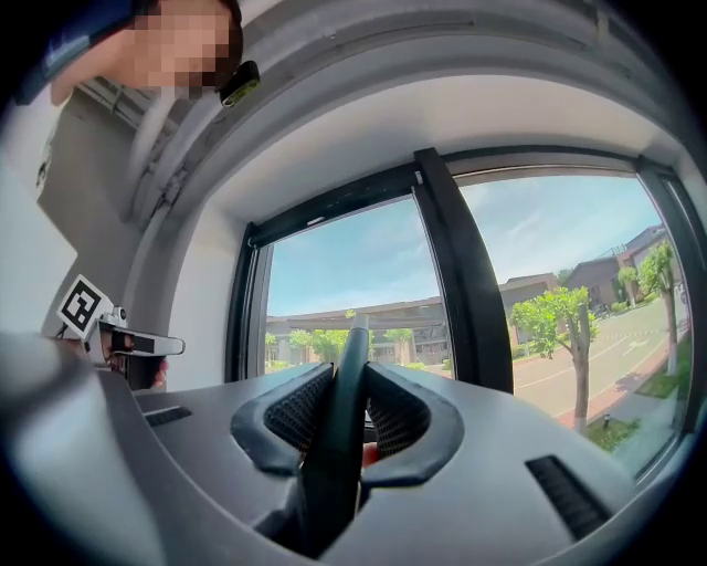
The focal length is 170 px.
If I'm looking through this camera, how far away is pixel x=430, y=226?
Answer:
453 millimeters.
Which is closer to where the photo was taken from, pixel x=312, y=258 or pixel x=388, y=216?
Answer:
Pixel x=388, y=216.
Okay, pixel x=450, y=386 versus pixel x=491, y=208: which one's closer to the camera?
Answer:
Pixel x=450, y=386.
